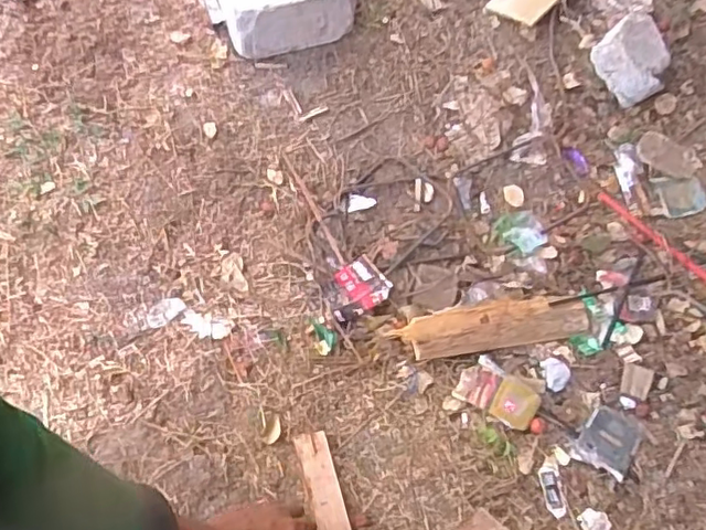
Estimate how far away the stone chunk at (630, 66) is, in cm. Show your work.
Opposite edges: (612, 27), (658, 92)
Actual size ≈ 12.3 cm
Size in pixels = √((658 - 612)² + (92 - 27)²) = 80 px
Focal length ≈ 640 px
Depth = focal length · actual size / size in pixels = 640 · 12.3 / 80 = 98.4 cm
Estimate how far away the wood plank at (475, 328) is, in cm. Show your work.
Opposite edges: (389, 337), (584, 305)
Actual size ≈ 26.8 cm
Size in pixels = √((584 - 389)² + (337 - 305)²) = 198 px
Depth = focal length · actual size / size in pixels = 640 · 26.8 / 198 = 86.6 cm
